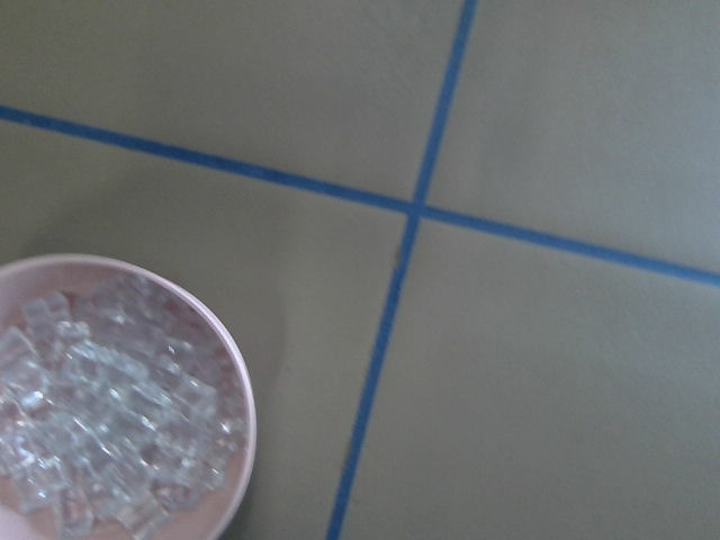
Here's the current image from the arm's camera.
> Along the viewing direction, how far away is the point at (189, 254)?
0.383 m
> the camera and the point at (359, 395) more than 0.22 m apart? (Y/N)
Y
> So how far away from us is the point at (680, 455) in this picture?
0.401 m
> The point at (543, 300) is how far from the camera?
0.392 m
> How far would I have to move to get from the point at (268, 489) to the point at (63, 161) in a straight line?
0.286 m
> Looking at this photo, what's the depth of the point at (268, 489)?
0.393 m
